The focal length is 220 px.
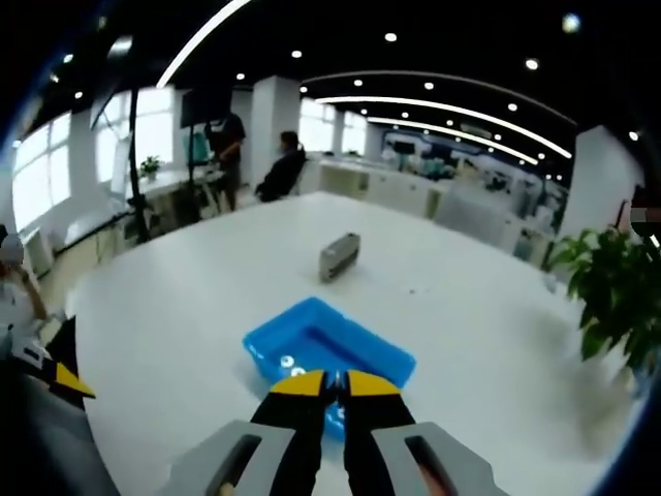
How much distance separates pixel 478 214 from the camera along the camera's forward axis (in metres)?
1.205

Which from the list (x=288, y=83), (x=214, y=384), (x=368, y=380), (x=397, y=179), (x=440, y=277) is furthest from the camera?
(x=288, y=83)

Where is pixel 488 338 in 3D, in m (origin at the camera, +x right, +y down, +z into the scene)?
(0.296, 0.145, 0.325)

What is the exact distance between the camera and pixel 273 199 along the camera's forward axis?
1862 millimetres

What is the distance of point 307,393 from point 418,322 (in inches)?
13.06

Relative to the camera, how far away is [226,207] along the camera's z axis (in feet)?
7.474

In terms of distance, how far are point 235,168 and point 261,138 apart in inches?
65.47

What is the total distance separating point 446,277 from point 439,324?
0.634 feet

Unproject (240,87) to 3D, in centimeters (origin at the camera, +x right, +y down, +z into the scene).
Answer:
(-191.2, -360.0, 308.0)

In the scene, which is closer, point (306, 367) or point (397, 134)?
point (306, 367)

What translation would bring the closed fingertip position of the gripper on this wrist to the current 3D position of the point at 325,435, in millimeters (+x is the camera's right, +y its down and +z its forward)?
(-13, 129, 62)

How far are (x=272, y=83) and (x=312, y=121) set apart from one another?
6.293 ft

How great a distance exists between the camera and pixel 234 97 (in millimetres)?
3175

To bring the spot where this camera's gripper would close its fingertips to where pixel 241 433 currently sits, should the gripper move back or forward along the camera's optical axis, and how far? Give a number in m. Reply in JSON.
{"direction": "back", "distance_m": 0.079}

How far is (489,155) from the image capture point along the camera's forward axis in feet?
12.653

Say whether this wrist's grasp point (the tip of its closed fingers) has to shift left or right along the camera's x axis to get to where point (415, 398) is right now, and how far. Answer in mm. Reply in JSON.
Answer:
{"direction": "right", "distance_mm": 104}

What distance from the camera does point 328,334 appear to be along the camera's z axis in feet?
1.017

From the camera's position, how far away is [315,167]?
2924 mm

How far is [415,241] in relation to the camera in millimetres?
684

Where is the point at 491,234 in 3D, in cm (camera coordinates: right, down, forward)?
(104.6, -19.3, 117.0)

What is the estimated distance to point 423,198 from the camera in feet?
7.441

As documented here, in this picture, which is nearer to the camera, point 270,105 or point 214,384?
point 214,384

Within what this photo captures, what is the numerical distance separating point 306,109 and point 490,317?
5.445 m

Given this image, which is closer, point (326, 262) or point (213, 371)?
point (213, 371)

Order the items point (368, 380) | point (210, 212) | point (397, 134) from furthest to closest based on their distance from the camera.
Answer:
point (397, 134) > point (210, 212) > point (368, 380)

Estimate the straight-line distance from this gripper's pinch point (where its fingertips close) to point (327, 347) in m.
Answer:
0.183

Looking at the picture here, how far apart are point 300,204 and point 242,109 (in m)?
4.242
